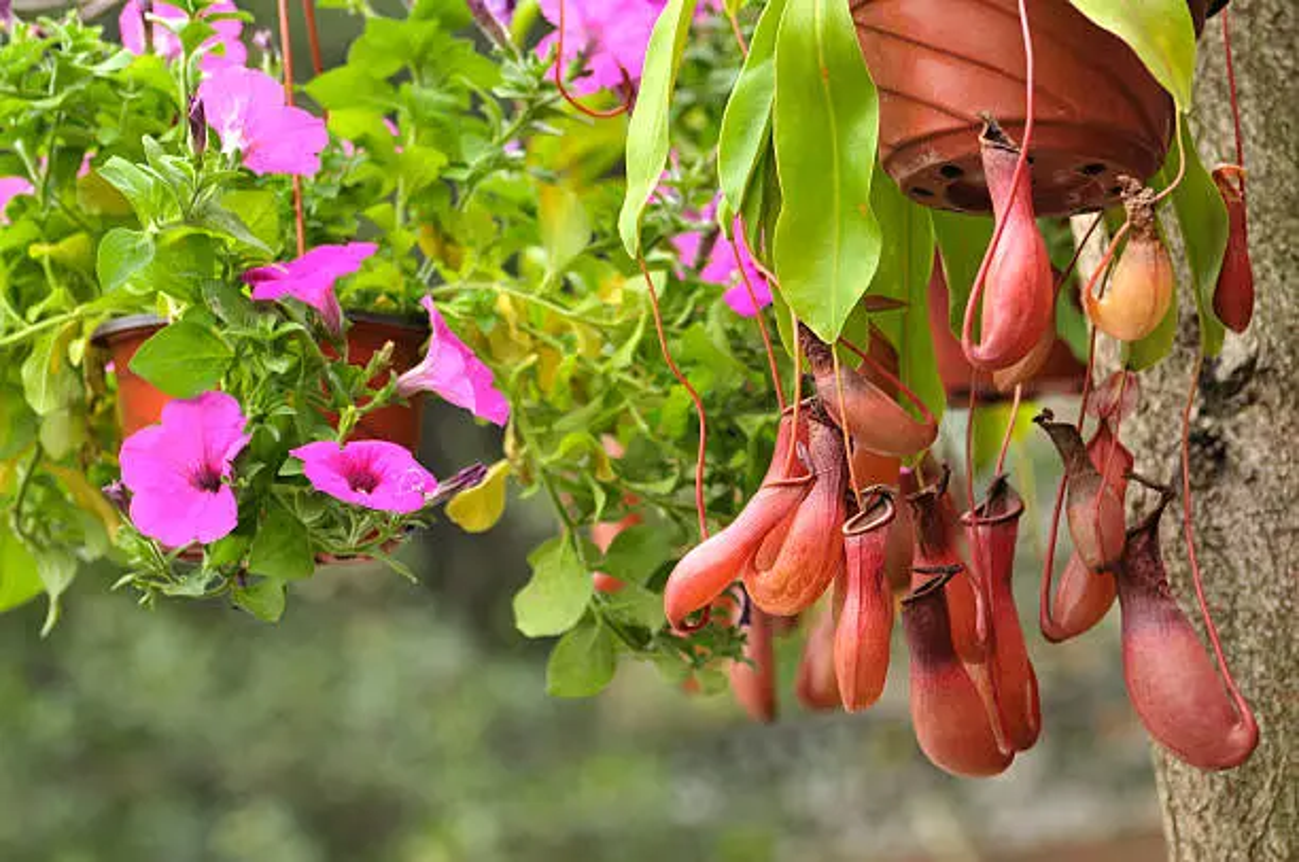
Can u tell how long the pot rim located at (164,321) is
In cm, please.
~14.9 cm
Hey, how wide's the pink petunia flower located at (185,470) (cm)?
~6.5 cm
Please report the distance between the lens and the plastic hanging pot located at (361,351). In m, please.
~1.183 m
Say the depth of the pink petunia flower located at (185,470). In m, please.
~1.114 m
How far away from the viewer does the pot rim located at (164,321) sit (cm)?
~116.4 cm
